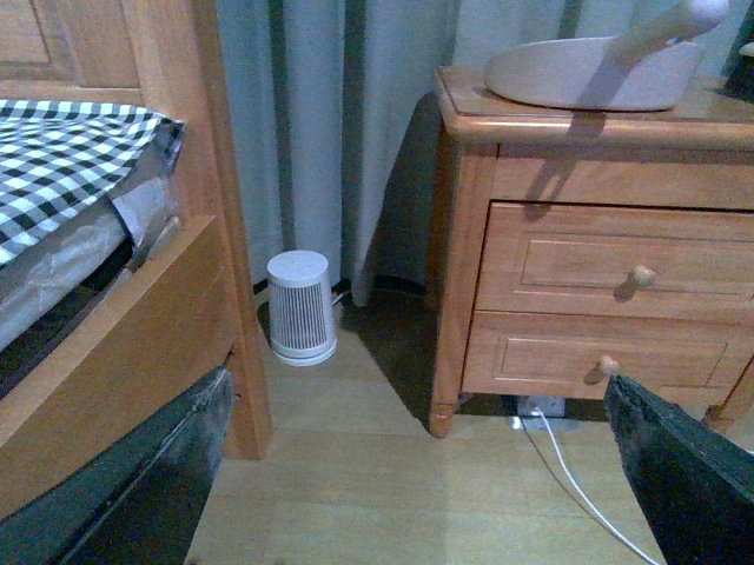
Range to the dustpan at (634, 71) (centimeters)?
About 45.0 centimeters from the camera.
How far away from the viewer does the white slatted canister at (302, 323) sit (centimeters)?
Looks like 84.2 centimeters.
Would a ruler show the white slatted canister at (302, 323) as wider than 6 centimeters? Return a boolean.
True
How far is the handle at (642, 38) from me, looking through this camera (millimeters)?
It's 414 millimeters away.
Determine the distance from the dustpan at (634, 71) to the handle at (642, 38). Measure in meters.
That's roughly 0.041 meters.
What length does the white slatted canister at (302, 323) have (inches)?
I'd guess 8.3 inches.
